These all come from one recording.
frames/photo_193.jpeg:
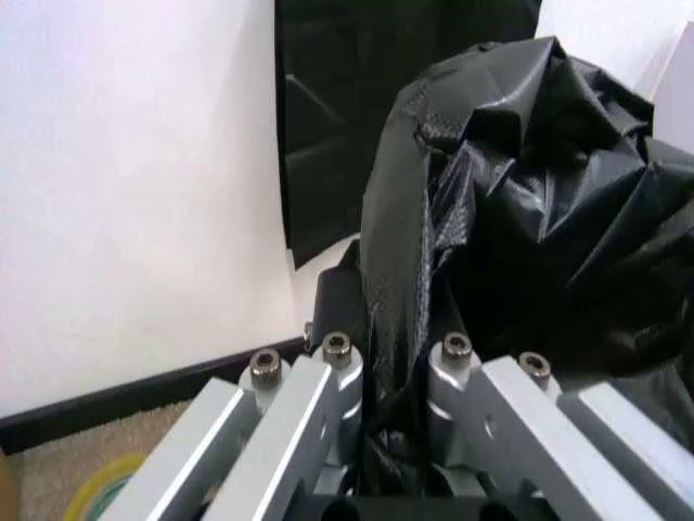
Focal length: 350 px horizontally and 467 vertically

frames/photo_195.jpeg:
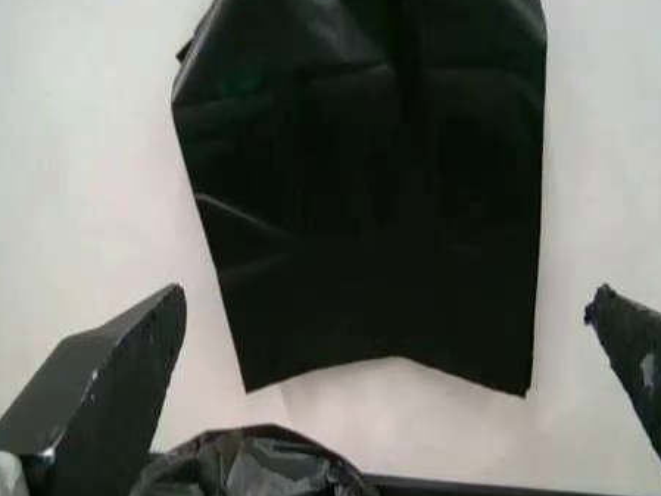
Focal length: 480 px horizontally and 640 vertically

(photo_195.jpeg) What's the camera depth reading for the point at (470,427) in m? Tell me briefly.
Roughly 0.54 meters from the viewpoint.

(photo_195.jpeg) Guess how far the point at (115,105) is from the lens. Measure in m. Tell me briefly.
0.49 meters, roughly.

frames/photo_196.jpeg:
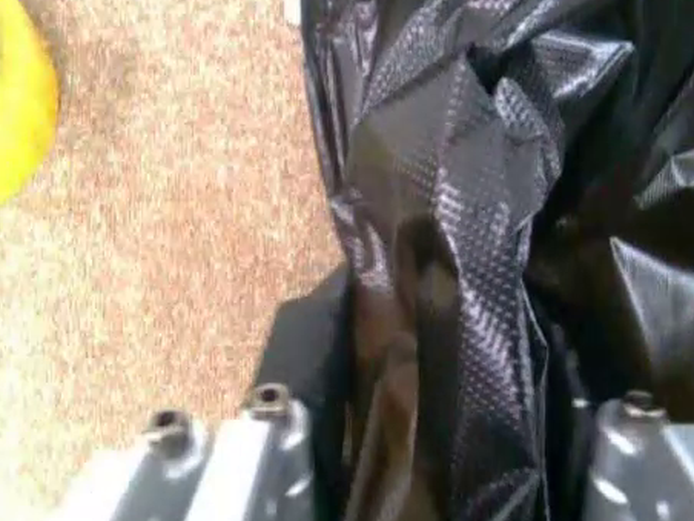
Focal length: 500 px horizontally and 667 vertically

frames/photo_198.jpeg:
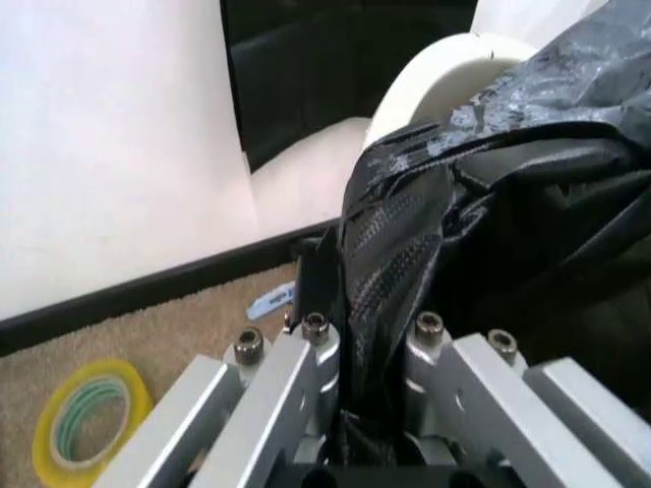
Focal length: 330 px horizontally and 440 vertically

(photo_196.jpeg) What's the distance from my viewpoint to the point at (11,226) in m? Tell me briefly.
The camera is 0.33 meters from the point at (11,226).

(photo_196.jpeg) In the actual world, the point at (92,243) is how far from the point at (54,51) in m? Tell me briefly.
I get 0.10 meters.

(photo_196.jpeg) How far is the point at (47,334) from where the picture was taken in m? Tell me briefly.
Estimated at 0.32 meters.

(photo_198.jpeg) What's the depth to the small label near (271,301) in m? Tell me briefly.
I'd say 0.56 meters.

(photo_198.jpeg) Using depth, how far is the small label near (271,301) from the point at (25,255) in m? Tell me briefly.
I get 0.33 meters.

